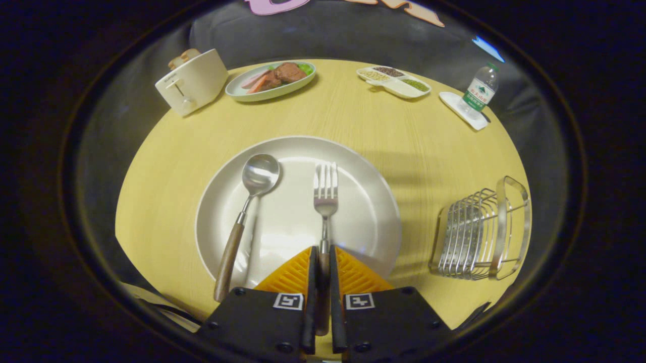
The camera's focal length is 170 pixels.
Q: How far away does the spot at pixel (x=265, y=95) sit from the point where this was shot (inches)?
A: About 9.6in from the camera.
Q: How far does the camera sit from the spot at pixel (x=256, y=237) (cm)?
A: About 16.8cm from the camera.
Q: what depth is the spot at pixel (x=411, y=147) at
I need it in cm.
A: Depth: 21.4cm.
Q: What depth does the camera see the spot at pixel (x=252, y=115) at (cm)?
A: Looks like 26.5cm.
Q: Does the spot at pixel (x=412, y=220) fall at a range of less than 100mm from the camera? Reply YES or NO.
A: NO
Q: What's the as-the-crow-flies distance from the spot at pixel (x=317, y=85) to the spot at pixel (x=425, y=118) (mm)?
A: It comes to 234mm.
